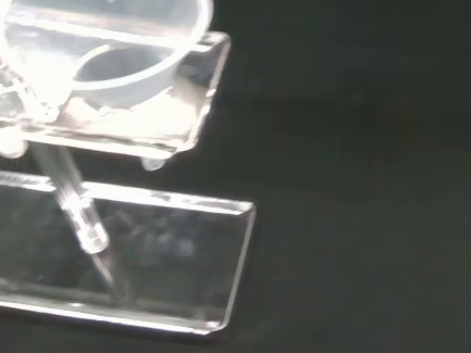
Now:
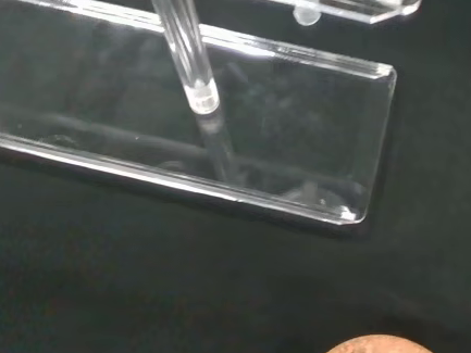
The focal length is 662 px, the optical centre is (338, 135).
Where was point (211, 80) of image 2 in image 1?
[97, 224]
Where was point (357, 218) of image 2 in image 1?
[219, 326]
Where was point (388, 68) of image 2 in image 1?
[249, 205]
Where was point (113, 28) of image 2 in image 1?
[25, 193]
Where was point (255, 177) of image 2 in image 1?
[140, 302]
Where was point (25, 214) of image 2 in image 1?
out of view
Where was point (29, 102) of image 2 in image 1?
out of view
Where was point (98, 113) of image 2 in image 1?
[7, 260]
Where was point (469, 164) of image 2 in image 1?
[313, 275]
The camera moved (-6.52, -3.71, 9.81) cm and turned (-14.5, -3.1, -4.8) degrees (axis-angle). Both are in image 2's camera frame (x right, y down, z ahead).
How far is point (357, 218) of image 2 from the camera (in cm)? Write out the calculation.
Same point in image 1: (219, 326)
Lens distortion: small
With the camera's turn undone = (219, 326) rotated by (14.5, 3.1, 4.8) degrees = (252, 144)
Shift in x = 252 - 357 = -105 px
Pixels from centre = 252 - 338 = -86 px
Depth = (focal length × move right - pixels from centre × move ahead) / shift = (662 × (-6.52) - (-86) × 9.81) / (-105) = (-4316.24 - (-843.66)) / (-105) = -3472.58 / (-105) = 33.1 cm
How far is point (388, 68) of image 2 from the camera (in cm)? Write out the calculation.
Same point in image 1: (249, 205)
Lens distortion: small
With the camera's turn undone = (249, 205) rotated by (14.5, 3.1, 4.8) degrees = (286, 30)
Shift in x = 286 - 388 = -102 px
Pixels from centre = 286 - 338 = -52 px
Depth = (focal length × move right - pixels from centre × move ahead) / shift = (662 × (-6.52) - (-52) × 9.81) / (-102) = (-4316.24 - (-510.12)) / (-102) = -3806.12 / (-102) = 37.3 cm
